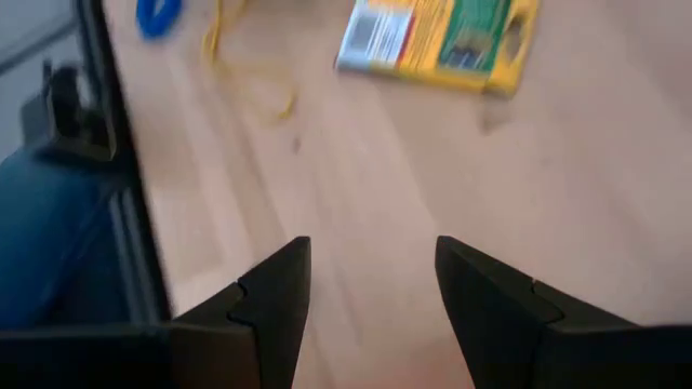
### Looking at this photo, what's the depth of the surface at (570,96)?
Around 20.4 centimeters.

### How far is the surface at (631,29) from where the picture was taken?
Around 20.3 centimeters.

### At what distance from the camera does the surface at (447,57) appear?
Around 21.6 centimeters.

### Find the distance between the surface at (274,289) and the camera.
Around 7.0 centimeters.

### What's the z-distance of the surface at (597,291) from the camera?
Around 18.2 centimeters.

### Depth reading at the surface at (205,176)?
Around 25.5 centimeters.

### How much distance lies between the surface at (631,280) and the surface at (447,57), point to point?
Around 15.8 centimeters.

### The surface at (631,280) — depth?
Around 17.9 centimeters.

